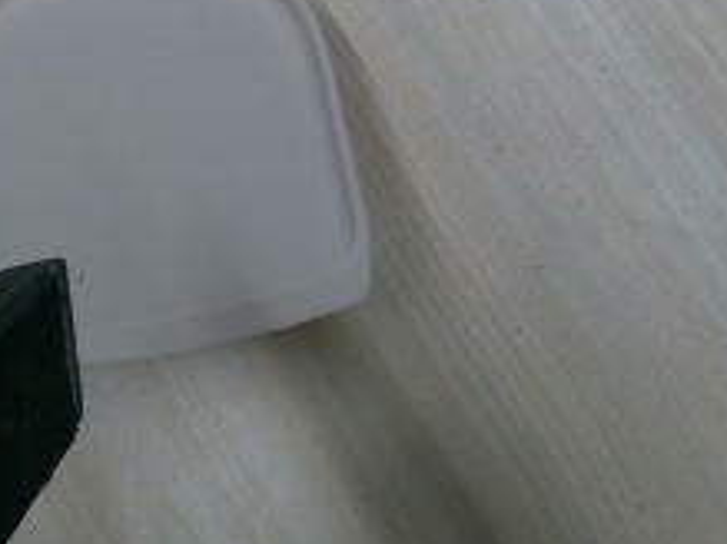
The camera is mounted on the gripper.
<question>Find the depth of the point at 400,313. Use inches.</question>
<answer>6.3 in.</answer>
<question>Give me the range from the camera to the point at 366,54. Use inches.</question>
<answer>6.5 in.</answer>
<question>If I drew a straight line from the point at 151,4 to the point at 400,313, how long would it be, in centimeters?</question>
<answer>9.3 cm.</answer>
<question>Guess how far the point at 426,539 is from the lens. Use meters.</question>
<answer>0.157 m.</answer>
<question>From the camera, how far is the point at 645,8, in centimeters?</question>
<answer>16.7 cm.</answer>
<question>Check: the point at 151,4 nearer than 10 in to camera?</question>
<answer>Yes.</answer>
